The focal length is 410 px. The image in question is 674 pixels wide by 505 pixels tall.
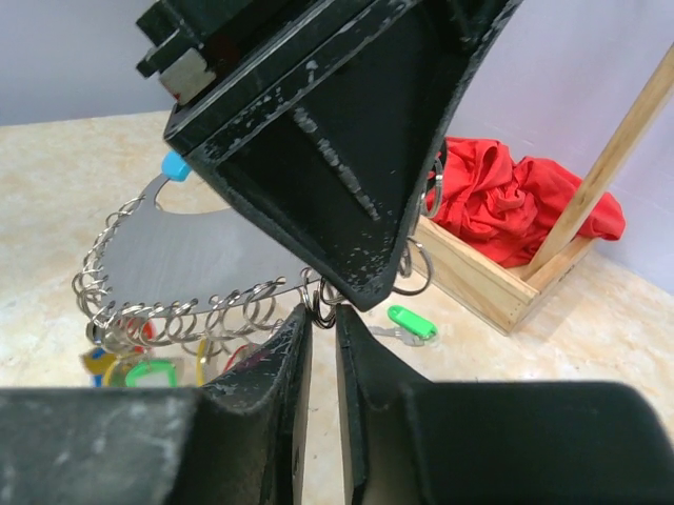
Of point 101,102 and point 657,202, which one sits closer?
point 657,202

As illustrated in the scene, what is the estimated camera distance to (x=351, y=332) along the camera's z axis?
0.361 feet

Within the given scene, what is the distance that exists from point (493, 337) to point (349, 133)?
13.48 inches

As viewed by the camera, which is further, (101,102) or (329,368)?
(101,102)

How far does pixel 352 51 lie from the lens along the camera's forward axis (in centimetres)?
7.5

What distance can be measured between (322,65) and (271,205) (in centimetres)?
3.5

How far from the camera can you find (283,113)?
0.087 m

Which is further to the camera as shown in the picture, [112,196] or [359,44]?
[112,196]

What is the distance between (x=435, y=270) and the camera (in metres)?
0.426

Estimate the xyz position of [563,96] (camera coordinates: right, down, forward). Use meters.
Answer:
(0.287, -0.202, 0.516)

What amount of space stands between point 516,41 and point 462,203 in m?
0.258

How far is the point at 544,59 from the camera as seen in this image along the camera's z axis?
0.516 meters

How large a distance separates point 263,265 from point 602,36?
521 millimetres

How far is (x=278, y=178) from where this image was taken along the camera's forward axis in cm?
9.6

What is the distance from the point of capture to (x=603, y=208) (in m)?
0.471

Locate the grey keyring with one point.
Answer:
(190, 253)

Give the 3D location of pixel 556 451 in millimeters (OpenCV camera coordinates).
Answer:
(17, 15, 31)

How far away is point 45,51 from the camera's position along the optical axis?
534 mm
